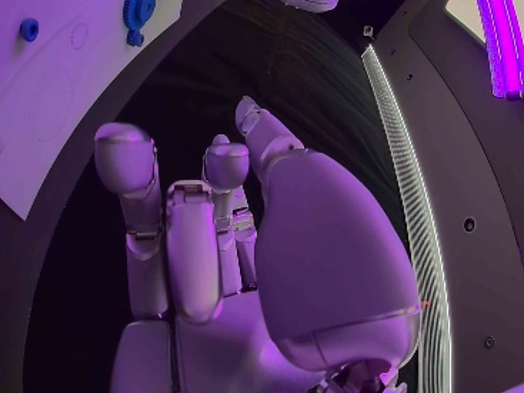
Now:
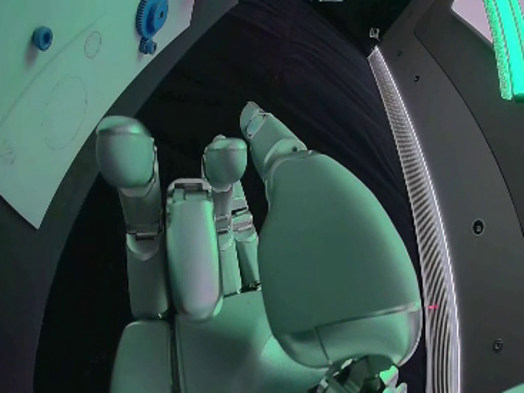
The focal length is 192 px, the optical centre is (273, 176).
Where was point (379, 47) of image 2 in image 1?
[372, 45]
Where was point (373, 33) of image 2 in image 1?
[367, 31]
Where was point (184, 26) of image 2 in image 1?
[174, 19]
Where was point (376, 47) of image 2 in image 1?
[369, 45]
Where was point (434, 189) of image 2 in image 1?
[426, 186]
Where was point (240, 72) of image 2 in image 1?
[232, 66]
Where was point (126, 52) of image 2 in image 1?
[113, 44]
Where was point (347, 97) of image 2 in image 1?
[340, 94]
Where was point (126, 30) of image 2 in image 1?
[113, 22]
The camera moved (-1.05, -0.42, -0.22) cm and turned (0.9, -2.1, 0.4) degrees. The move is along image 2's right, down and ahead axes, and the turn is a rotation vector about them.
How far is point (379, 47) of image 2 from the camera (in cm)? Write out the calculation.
In image 1: (372, 45)
Lens distortion: too large to triangulate
Estimated depth ≈ 255.9 cm
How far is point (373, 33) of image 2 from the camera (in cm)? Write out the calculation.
In image 1: (367, 31)
Lens distortion: too large to triangulate
Estimated depth ≈ 255.5 cm
